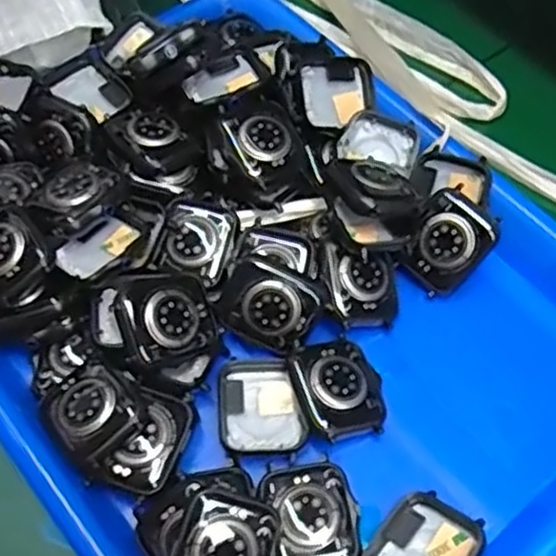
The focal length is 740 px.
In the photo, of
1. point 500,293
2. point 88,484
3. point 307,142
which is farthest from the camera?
point 307,142

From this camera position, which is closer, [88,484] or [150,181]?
[88,484]

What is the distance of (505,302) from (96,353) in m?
0.188

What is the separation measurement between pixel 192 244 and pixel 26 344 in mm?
86

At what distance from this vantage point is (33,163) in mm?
365

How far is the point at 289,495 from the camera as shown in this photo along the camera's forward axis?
0.963ft

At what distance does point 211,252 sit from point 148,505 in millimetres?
116

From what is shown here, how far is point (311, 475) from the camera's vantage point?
29.9cm

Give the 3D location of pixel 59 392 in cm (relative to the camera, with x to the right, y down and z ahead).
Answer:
(-9.2, 4.8, 30.9)

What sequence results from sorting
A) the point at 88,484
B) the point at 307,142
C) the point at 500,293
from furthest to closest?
the point at 307,142, the point at 500,293, the point at 88,484

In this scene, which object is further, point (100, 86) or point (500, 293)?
point (100, 86)

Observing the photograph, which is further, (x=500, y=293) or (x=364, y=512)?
(x=500, y=293)

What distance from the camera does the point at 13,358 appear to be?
0.332 m

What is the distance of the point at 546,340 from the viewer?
0.339 m

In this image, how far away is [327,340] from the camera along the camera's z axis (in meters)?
0.330

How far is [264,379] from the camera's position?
327mm

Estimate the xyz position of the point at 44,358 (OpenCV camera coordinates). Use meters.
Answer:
(-0.103, 0.036, 0.326)

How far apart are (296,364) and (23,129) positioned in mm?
177

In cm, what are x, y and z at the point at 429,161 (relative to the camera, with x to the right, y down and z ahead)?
(7.4, -5.7, 35.8)

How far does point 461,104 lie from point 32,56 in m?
0.230

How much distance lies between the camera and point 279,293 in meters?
0.320

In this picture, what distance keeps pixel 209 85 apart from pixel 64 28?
75 millimetres

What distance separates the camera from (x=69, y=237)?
33.5 centimetres
